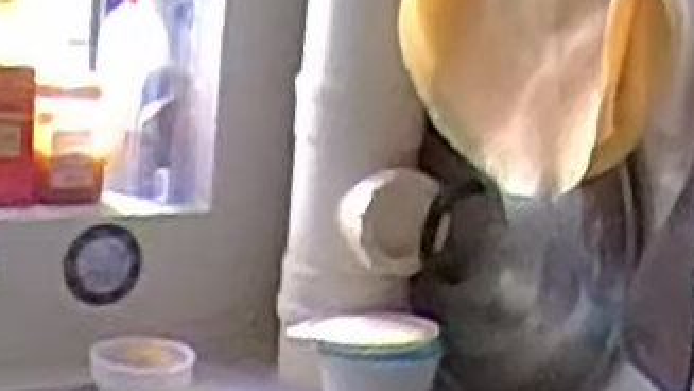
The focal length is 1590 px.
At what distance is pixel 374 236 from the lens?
1.441 meters

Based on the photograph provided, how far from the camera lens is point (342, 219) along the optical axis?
1.446 m

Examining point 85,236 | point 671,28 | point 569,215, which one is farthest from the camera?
point 85,236

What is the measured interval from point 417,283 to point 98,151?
335 mm

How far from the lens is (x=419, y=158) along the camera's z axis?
4.748 ft

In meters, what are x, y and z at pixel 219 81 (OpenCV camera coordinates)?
(-0.123, -0.110, 1.565)

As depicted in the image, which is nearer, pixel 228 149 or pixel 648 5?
pixel 648 5

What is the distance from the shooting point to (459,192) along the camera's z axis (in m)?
1.446

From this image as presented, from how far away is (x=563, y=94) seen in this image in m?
1.225

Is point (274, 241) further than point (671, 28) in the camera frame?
Yes

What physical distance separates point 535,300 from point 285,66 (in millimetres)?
413

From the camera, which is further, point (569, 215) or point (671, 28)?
point (569, 215)

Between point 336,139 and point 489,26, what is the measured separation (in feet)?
0.769

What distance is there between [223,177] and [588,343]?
0.425 m

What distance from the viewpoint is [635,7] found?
111.4cm

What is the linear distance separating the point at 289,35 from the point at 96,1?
0.639 ft

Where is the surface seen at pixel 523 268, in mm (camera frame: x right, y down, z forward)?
(151, 63, 1360)

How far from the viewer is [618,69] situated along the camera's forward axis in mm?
1129

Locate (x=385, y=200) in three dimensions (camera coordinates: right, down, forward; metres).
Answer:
(0.035, 0.005, 1.441)

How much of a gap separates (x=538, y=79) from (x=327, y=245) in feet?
0.959

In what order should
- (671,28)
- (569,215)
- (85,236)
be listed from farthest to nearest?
(85,236)
(569,215)
(671,28)

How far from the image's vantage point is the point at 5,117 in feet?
4.949

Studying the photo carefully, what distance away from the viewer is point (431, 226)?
1.447 metres
